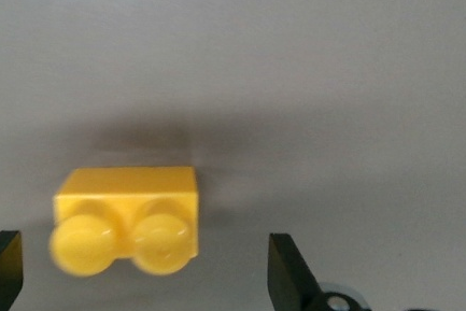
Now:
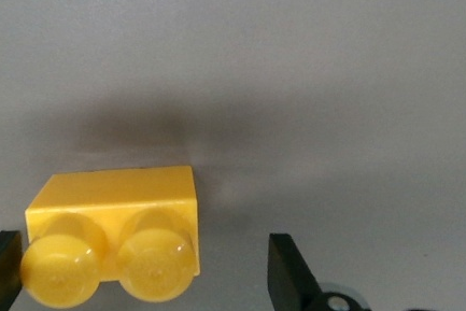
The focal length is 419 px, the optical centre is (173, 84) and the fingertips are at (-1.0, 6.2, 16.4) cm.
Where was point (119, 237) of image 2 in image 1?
[133, 220]
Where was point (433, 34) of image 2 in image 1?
[417, 63]
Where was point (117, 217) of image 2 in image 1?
[131, 204]
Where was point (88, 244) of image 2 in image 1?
[107, 224]
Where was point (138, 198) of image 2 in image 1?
[148, 190]
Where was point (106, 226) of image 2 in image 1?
[121, 211]
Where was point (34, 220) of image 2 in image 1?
[62, 203]
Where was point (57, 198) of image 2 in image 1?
[80, 187]
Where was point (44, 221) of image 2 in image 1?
[70, 205]
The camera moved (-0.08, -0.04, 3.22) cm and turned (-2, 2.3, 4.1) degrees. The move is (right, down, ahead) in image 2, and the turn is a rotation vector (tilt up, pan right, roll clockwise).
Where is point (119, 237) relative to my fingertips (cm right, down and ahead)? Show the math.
In image 1: (133, 220)
Lens distortion: small
With the camera's turn undone = (133, 220) rotated by (2, -2.3, -4.1) degrees = (126, 208)
Shift in y = 208 - 237 = -29 px
Pixels from centre = 208 - 84 = 124 px
Depth = (focal length · move down - pixels from centre · move ahead) / shift = (419 · (-0.04) - 124 · 3.22) / (-29) = (-16.76 - 399.28) / (-29) = -416.04 / (-29) = 14.3 cm
Right of the camera = (x - centre x) · depth / focal length = (119 - 173) · 14.3 / 419 = -1.8 cm
Down from the camera = (y - centre y) · depth / focal length = (237 - 84) · 14.3 / 419 = 5.2 cm
Offset = (right, down, depth) - fingertips = (-1.8, 5.2, 14.3) - (-1.0, 6.2, 16.4) = (-0.8, -1.0, -2.1) cm
Between the fingers? maybe
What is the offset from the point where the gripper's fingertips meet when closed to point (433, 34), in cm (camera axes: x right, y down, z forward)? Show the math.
In image 1: (417, 63)
Lens distortion: small
With the camera's turn undone = (417, 63) rotated by (2, -2.3, -4.1) degrees = (393, 32)
Shift in x = 393 - 433 = -40 px
Pixels from centre = 393 - 173 = 220 px
Depth = (focal length · move right - pixels from centre · move ahead) / shift = (419 · (-0.08) - 220 · 3.22) / (-40) = (-33.52 - 708.4) / (-40) = -741.92 / (-40) = 18.5 cm
Right of the camera ≈ 11.6 cm
Down from the camera ≈ -2.2 cm
Offset = (right, down, depth) - fingertips = (11.6, -2.2, 18.5) - (-1.0, 6.2, 16.4) = (12.6, -8.4, 2.1) cm
Between the fingers? no
